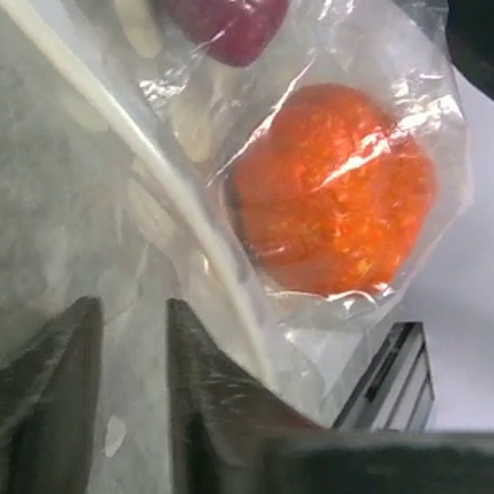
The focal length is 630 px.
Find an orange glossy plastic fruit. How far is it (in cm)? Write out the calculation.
Position in the image: (332, 187)
Endpoints: (268, 273), (397, 125)
Span in the image = √((397 - 268)² + (273 - 125)²) = 196 px
True span ≈ 6.7 cm
Depth = focal length · true span / span in the image = 630 · 6.7 / 196 = 21.5 cm
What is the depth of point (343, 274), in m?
0.217
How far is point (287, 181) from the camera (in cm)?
20.9
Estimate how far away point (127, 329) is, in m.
0.172
